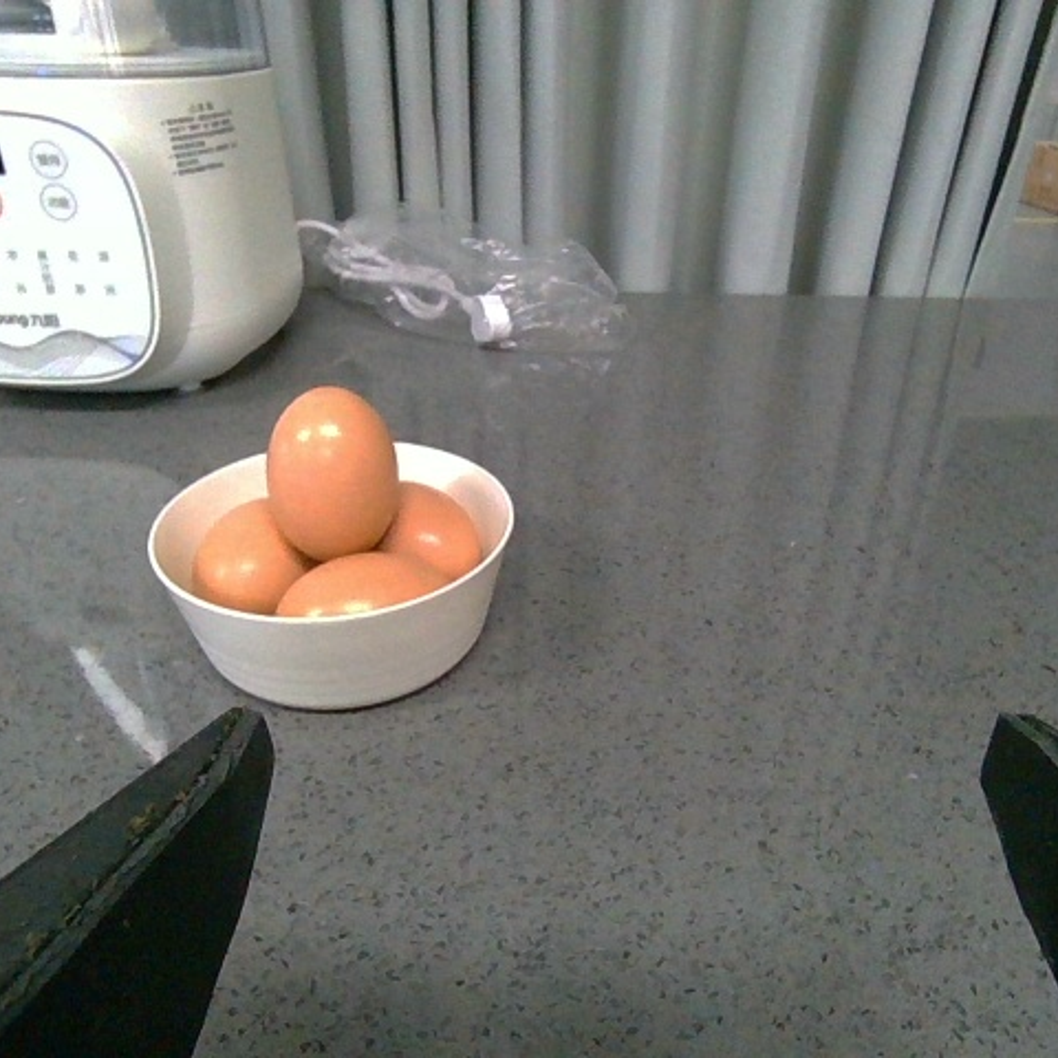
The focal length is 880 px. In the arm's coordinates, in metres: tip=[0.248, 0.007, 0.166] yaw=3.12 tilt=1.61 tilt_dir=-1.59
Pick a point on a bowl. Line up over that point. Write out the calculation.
Bowl: at (344, 653)
Spot straight below the gripper: below the picture
Error right in the picture ~ -0.067 m
Error up in the picture ~ 0.133 m
Picture right, in the arm's axes = (cos(yaw), sin(yaw)) = (cos(3.12), sin(3.12)) = (-1.000, 0.022)
Picture up, in the arm's axes = (-sin(yaw), cos(yaw)) = (-0.022, -1.000)
Move = error right * picture right + error up * picture up = -0.067 * (-1.000, 0.022) + 0.133 * (-0.022, -1.000) = (0.064, -0.134) m
New position = tip + move = (0.248, 0.007) + (0.064, -0.134) = (0.312, -0.127) m
Length of the move = sqrt(0.064**2 + (-0.134)**2) = 0.148 m
Lined up before the move (within 0.02 m)? 0.148 >= 0.02, so no
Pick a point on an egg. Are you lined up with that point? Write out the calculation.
Egg: at (331, 472)
Spot straight below the gripper: below the picture
Error right in the picture ~ -0.075 m
Error up in the picture ~ 0.172 m
Picture right, in the arm's axes = (cos(yaw), sin(yaw)) = (cos(3.12), sin(3.12)) = (-1.000, 0.022)
Picture up, in the arm's axes = (-sin(yaw), cos(yaw)) = (-0.022, -1.000)
Move = error right * picture right + error up * picture up = -0.075 * (-1.000, 0.022) + 0.172 * (-0.022, -1.000) = (0.071, -0.174) m
New position = tip + move = (0.248, 0.007) + (0.071, -0.174) = (0.319, -0.167) m
Length of the move = sqrt(0.071**2 + (-0.174)**2) = 0.188 m
Lined up (within 0.02 m)? 0.188 >= 0.02, so no
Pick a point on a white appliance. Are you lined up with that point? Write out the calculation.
White appliance: at (56, 199)
Spot straight below the gripper: below the picture
Error right in the picture ~ -0.240 m
Error up in the picture ~ 0.363 m
Picture right, in the arm's axes = (cos(yaw), sin(yaw)) = (cos(3.12), sin(3.12)) = (-1.000, 0.022)
Picture up, in the arm's axes = (-sin(yaw), cos(yaw)) = (-0.022, -1.000)
Move = error right * picture right + error up * picture up = -0.240 * (-1.000, 0.022) + 0.363 * (-0.022, -1.000) = (0.232, -0.368) m
New position = tip + move = (0.248, 0.007) + (0.232, -0.368) = (0.480, -0.361) m
Length of the move = sqrt(0.232**2 + (-0.368)**2) = 0.435 m
Lined up (within 0.02 m)? 0.435 >= 0.02, so no
